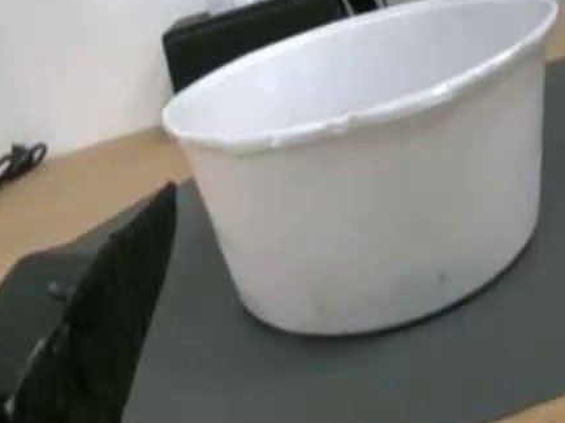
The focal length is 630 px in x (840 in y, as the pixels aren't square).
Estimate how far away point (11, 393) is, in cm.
7.6
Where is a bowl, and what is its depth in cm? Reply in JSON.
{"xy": [369, 159], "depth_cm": 28.1}
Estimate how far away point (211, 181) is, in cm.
32.0
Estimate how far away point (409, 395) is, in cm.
28.3
